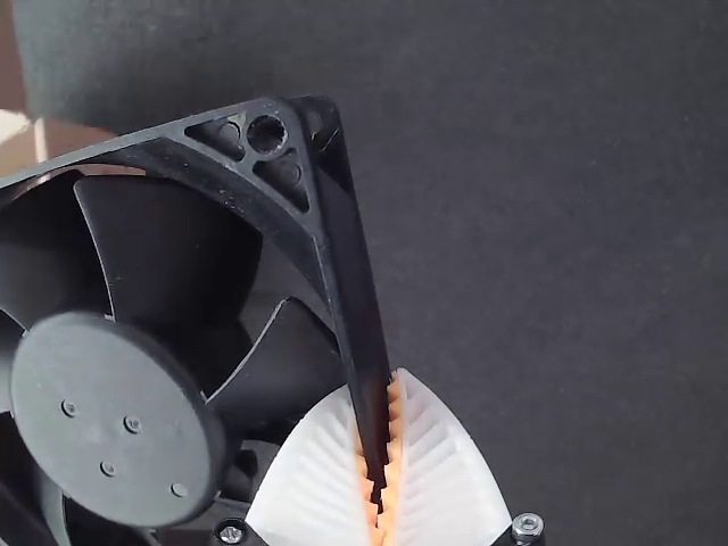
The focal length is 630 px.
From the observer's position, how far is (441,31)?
0.289 meters

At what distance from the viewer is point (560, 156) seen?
276 mm

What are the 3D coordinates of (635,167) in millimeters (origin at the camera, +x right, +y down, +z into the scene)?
(123, -56, 265)

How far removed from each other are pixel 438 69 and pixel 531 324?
0.429 feet

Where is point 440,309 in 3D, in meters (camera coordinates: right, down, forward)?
(0.032, 0.011, 0.295)

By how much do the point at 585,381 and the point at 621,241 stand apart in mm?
67

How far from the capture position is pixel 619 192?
26.8 cm

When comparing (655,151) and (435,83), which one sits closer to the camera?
(655,151)

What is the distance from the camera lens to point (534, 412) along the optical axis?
283 millimetres

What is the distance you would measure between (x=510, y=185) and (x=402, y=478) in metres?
0.195

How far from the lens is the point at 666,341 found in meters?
0.263

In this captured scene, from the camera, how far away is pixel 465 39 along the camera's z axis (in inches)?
11.26

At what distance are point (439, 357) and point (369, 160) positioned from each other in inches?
3.97

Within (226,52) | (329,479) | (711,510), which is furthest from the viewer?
(226,52)

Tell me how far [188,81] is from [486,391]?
236 millimetres

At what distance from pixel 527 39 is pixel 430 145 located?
0.074 m

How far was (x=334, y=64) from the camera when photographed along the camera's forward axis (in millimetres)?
305

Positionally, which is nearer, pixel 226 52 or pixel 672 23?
pixel 672 23

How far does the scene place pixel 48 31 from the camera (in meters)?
0.368

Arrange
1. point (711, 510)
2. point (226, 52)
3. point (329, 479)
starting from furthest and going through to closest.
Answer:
point (226, 52)
point (711, 510)
point (329, 479)

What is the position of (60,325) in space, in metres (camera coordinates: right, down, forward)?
(-0.068, 0.009, 0.122)

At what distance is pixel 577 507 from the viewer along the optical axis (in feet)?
0.909

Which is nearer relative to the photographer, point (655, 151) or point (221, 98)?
point (655, 151)
